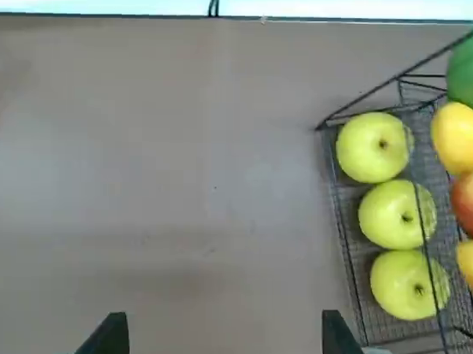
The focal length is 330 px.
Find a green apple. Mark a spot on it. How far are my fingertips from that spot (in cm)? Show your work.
Where the fingertips would meet: at (228, 313), depth ~ 15.6 cm
Green apple: at (388, 209), depth ~ 49.1 cm
Forward = object depth - fingertip depth = 49.1 - 15.6 = 33.5 cm
Right of the fingertips ~ 22.0 cm
Down from the fingertips ~ -3.7 cm
Distance = sqrt(forward**2 + right**2 + down**2) = sqrt(33.5**2 + 22.0**2 + (-3.7)**2) = 40.2 cm
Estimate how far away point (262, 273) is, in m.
0.585
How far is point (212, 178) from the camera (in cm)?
58.8
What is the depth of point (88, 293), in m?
0.583
